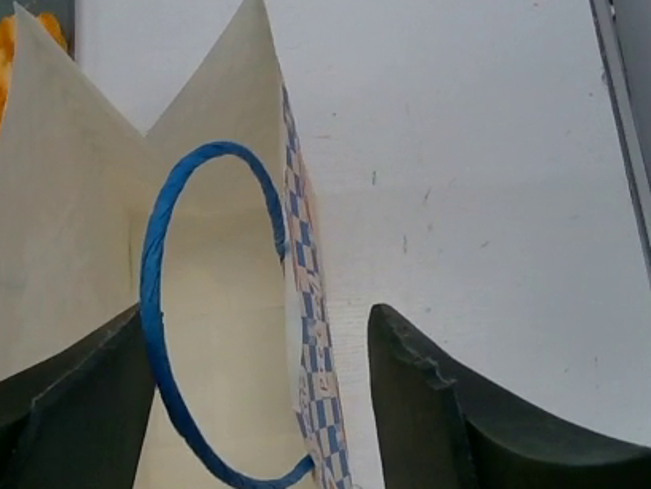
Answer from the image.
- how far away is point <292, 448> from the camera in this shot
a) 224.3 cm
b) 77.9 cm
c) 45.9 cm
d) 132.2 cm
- c
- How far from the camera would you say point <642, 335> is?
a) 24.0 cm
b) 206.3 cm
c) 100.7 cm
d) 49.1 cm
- d
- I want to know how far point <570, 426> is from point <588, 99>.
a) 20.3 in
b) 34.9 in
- a
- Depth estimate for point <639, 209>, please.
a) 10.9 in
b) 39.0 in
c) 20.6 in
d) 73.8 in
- c
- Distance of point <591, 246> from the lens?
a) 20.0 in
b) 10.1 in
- a
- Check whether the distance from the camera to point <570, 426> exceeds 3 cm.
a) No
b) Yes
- b
